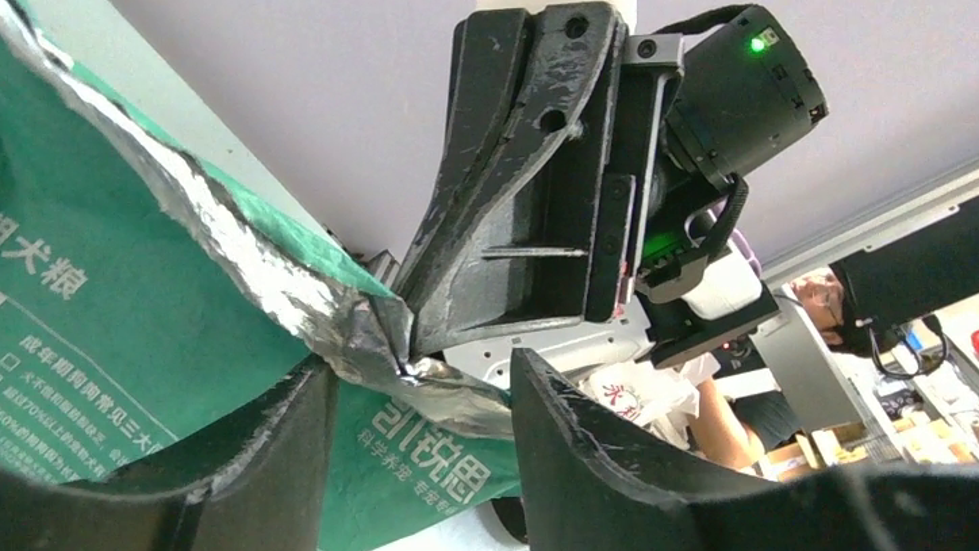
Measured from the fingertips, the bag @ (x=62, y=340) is 9.7 centimetres away.
